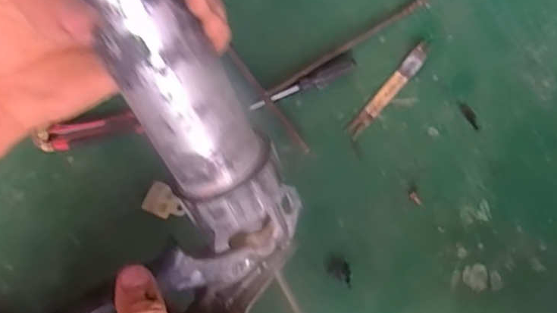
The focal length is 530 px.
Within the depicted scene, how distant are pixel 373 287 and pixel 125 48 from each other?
503 millimetres

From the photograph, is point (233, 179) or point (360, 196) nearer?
point (233, 179)

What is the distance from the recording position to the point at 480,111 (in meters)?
0.739

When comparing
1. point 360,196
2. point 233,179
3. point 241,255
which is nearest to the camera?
point 233,179

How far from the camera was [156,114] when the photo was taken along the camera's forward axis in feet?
0.870

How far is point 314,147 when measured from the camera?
70.0cm

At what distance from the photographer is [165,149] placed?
0.921 feet

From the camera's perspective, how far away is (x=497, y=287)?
0.667 meters

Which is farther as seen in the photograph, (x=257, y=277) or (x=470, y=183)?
(x=470, y=183)

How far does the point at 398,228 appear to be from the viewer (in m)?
0.678

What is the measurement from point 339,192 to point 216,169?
41.4 cm

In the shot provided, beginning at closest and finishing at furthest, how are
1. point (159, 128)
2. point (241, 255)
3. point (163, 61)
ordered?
point (163, 61), point (159, 128), point (241, 255)

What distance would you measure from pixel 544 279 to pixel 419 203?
17.7 cm

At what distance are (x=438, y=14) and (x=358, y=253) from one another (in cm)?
36.6

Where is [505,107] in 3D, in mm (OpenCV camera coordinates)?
(313, -68, 740)

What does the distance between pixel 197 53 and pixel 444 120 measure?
21.36 inches

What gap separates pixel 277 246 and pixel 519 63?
0.555 m

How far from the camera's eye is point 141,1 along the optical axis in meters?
0.228

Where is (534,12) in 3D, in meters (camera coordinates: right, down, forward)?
(0.377, -0.212, 0.787)

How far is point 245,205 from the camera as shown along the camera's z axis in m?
0.304

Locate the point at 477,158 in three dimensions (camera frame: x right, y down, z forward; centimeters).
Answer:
(26.5, 0.2, 71.6)

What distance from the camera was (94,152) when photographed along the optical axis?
67.6cm

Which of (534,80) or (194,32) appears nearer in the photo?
(194,32)
